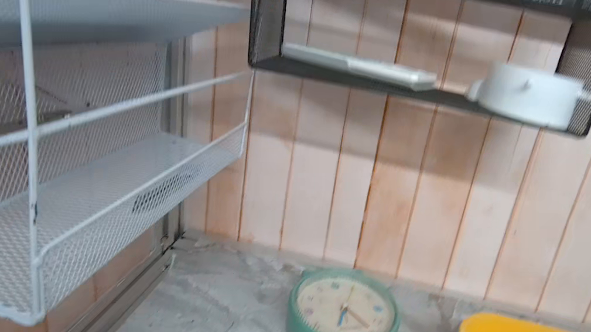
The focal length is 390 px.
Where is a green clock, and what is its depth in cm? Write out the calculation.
Position in the image: (341, 327)
Edge pixels: (288, 316), (398, 328)
Span in pixels = sqrt((398 - 288)**2 + (328 - 316)**2) = 111 px
Physical span ~ 11.3 cm
Depth = focal length * physical span / span in pixels = 390 * 11.3 / 111 = 39.7 cm
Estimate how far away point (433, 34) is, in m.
0.499
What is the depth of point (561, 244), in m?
0.547
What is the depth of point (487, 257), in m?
0.566
